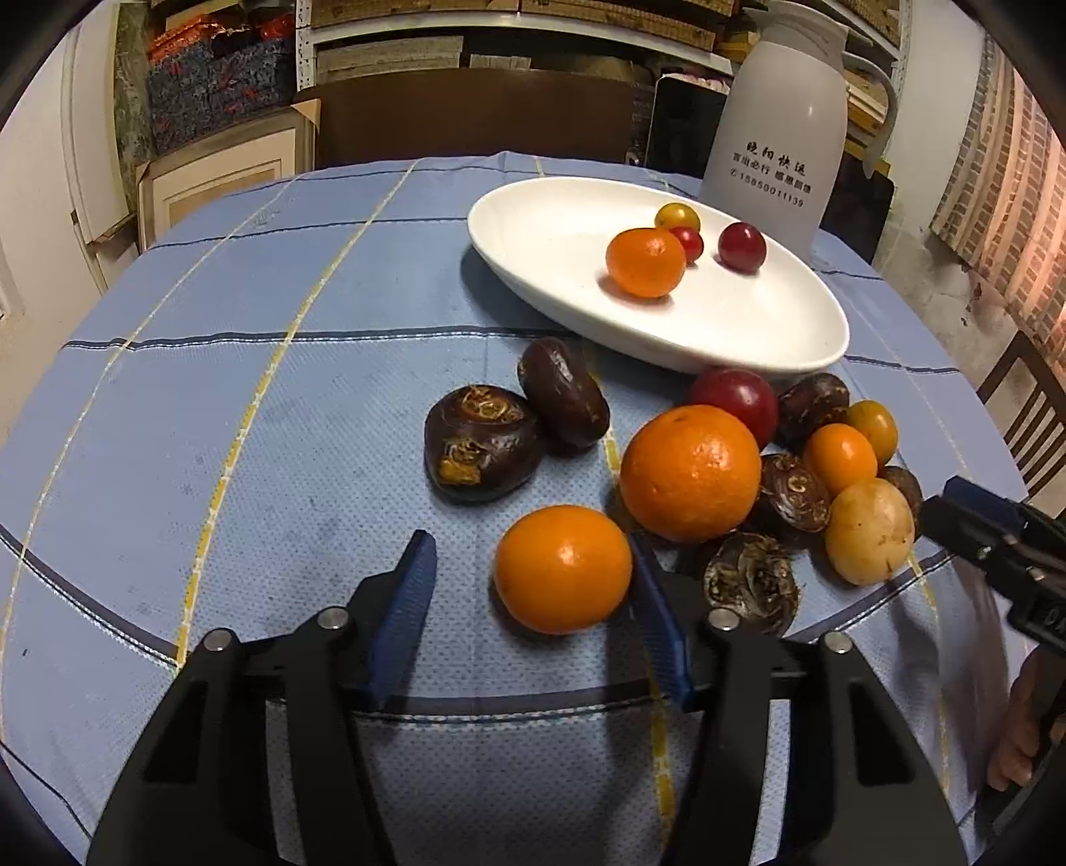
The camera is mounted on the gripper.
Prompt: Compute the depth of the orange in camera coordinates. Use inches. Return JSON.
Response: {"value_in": 3.7}

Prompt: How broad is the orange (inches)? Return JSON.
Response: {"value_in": 1.4}

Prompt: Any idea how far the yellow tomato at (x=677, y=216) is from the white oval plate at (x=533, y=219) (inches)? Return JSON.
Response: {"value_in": 4.3}

